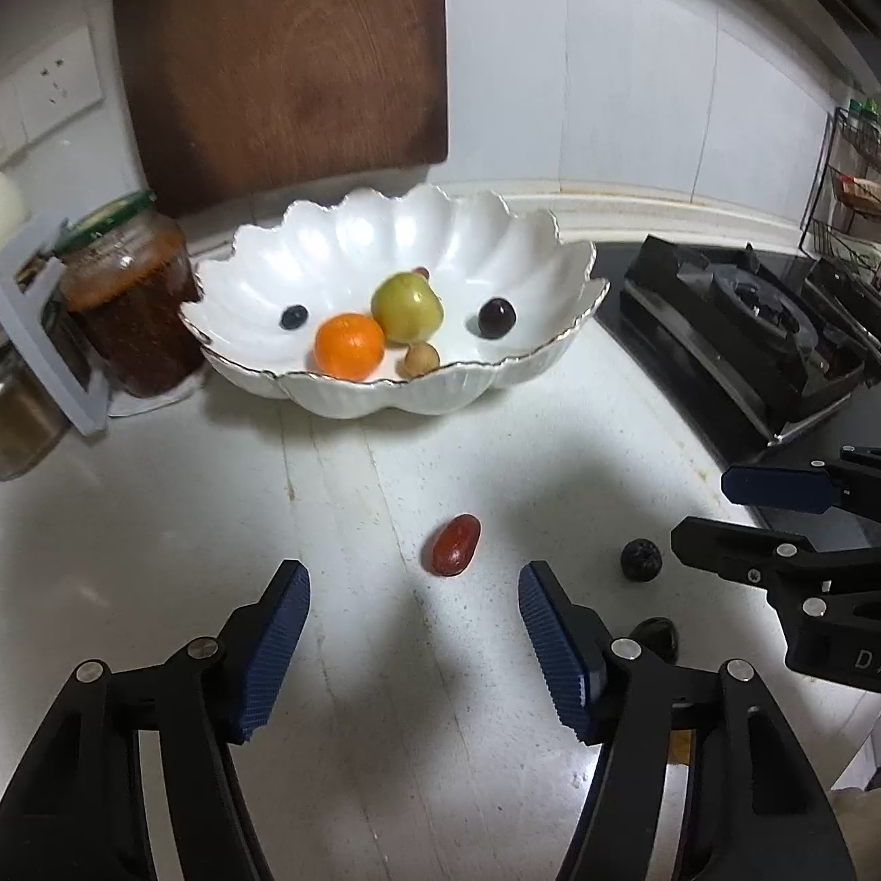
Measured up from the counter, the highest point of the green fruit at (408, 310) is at 55 mm.
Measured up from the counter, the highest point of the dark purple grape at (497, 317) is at 34 mm.
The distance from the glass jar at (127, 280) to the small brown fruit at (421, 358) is 198 mm.
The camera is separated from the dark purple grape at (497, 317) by 265 mm.
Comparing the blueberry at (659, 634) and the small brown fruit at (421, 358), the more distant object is the small brown fruit.
